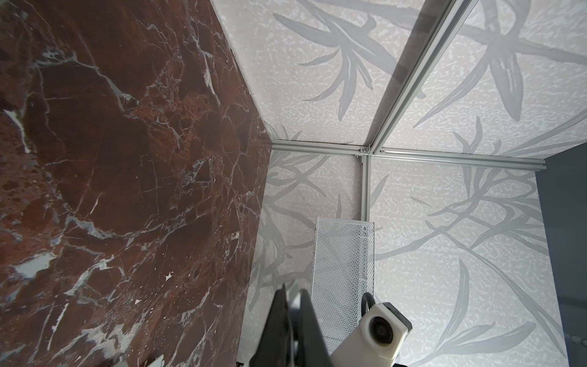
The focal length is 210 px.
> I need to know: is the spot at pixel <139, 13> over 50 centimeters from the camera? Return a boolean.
False
